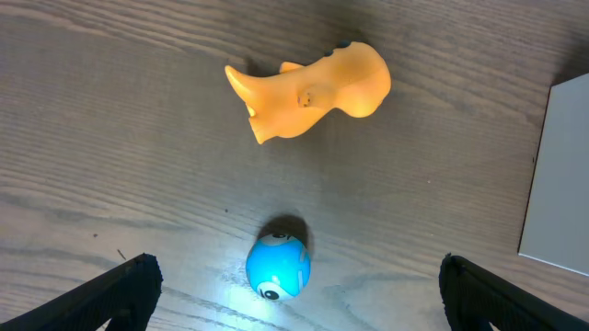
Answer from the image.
Prompt: If you crop this photo a little at a time from the bottom edge, which of the yellow toy at (344, 83) or the blue ball at (279, 260) gets cut off first?
Response: The blue ball.

Prompt: Sweeping left in the camera image, does the gripper travel toward or away from the yellow toy at (344, 83)?
Response: Away from.

